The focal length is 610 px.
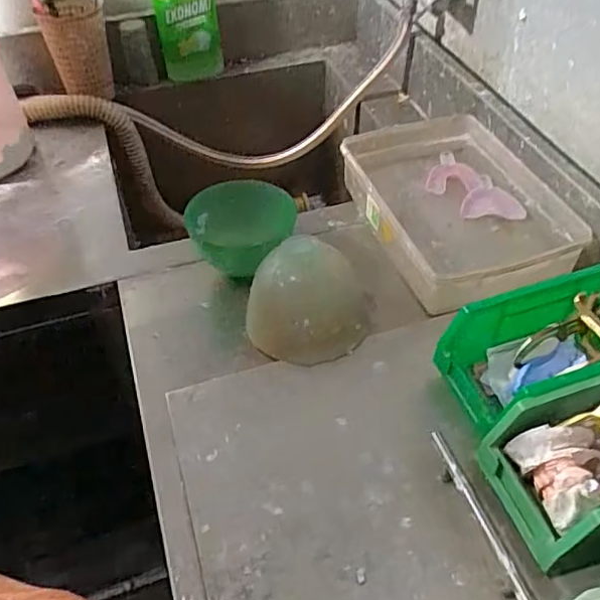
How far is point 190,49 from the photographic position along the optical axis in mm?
974

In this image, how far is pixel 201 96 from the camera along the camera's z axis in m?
1.07

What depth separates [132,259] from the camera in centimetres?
71.5

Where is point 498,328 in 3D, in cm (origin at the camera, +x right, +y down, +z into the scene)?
(17.7, 2.6, 53.6)

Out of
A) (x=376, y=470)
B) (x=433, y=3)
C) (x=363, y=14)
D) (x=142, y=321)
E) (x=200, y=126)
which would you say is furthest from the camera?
(x=200, y=126)

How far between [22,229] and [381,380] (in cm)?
51.3

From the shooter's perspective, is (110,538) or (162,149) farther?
(162,149)

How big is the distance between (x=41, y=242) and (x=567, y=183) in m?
0.62

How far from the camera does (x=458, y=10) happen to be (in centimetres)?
80.1

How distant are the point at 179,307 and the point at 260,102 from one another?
1.884 feet

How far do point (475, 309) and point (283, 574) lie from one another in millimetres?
261

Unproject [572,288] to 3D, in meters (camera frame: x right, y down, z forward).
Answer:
(0.238, -0.010, 0.525)

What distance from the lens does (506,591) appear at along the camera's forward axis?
1.422ft

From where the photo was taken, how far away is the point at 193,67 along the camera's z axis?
101.1 cm

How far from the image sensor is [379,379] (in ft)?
1.85

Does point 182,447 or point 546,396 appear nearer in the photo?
point 546,396

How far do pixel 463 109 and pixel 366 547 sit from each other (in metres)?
0.56

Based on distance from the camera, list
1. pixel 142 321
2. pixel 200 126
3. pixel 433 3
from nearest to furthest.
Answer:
1. pixel 142 321
2. pixel 433 3
3. pixel 200 126

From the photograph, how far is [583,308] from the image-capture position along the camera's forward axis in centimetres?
50.3

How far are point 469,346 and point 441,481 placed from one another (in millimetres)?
121

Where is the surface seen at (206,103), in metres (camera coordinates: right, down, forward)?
(-0.167, -0.354, 1.090)

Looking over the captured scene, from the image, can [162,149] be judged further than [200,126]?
No

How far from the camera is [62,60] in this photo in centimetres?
94.4
